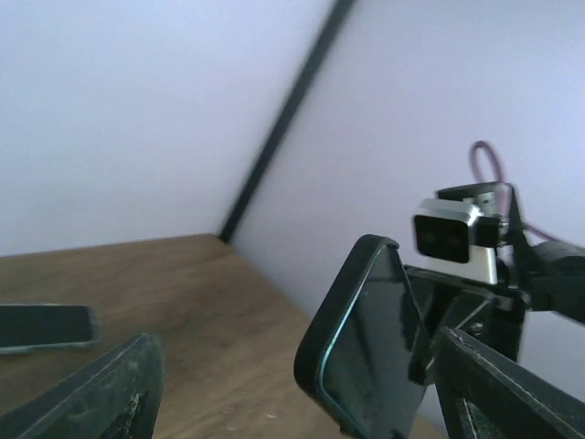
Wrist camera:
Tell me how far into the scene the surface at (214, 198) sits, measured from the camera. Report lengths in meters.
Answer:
Close to 0.867 m.
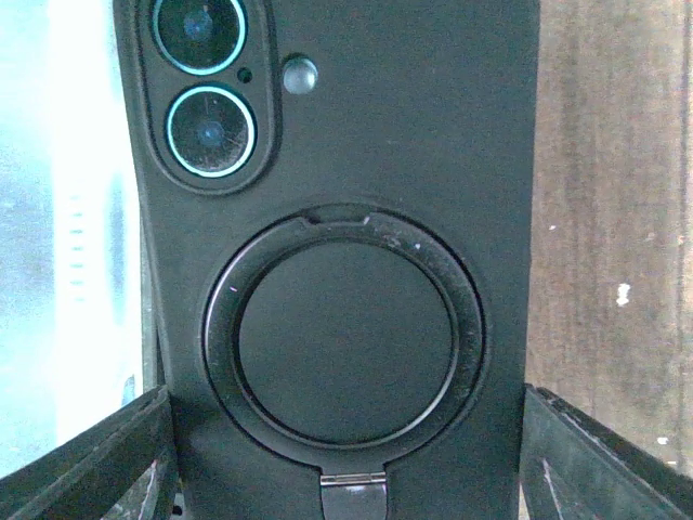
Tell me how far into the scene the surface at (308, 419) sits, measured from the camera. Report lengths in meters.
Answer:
Close to 0.087 m.
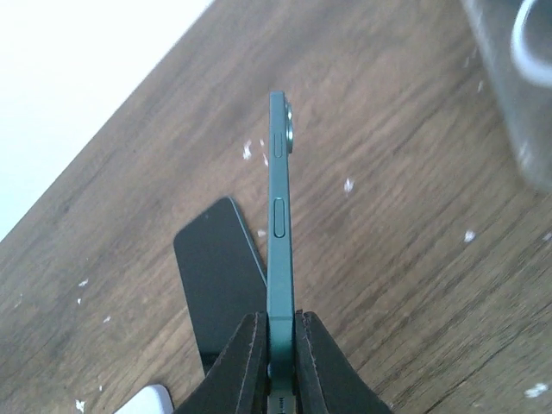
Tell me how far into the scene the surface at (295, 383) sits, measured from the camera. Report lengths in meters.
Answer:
Close to 0.081 m.
